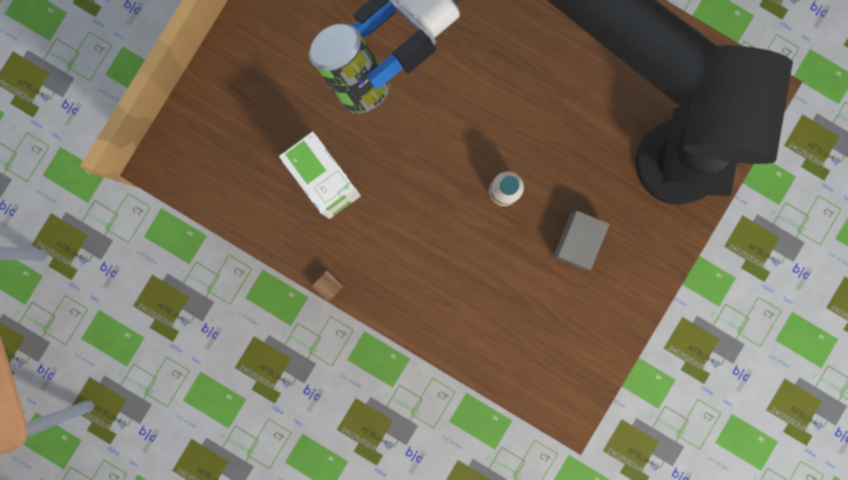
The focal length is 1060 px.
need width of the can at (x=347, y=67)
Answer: 0.07 m
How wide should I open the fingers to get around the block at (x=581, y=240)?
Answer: 0.06 m
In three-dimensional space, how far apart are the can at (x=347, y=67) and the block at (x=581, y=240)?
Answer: 0.54 m
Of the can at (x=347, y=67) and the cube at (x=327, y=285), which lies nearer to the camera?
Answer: the can
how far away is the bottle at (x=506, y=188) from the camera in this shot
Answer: 1.66 m
